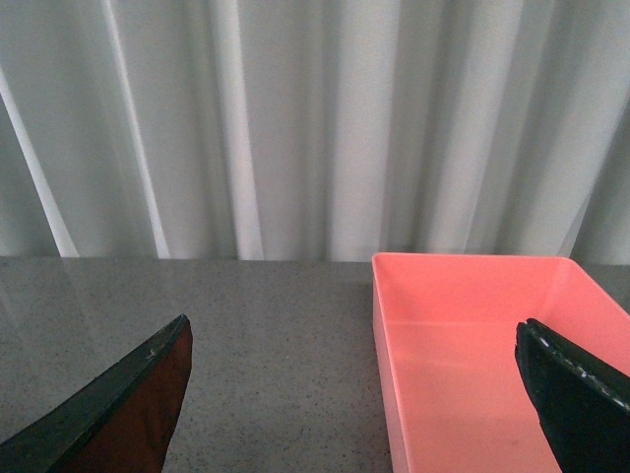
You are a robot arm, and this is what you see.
Judge whether the point at (233, 221) lies more than 33cm away from the camera.
Answer: Yes
Need depth of the point at (592, 106) from the camera.
Answer: Around 50.9cm
farther from camera: the point at (119, 211) than the point at (435, 73)?
Answer: Yes
Who's closer to the camera, the point at (35, 301) or the point at (178, 441)?
Answer: The point at (178, 441)
Is the point at (349, 249) out past 50cm from the camera?
Answer: Yes
how far is it the point at (233, 221) to the point at (119, 211)
Answer: Around 19.6cm
how far away is the point at (349, 249) from the point at (35, 301)
Answer: Around 47.7cm
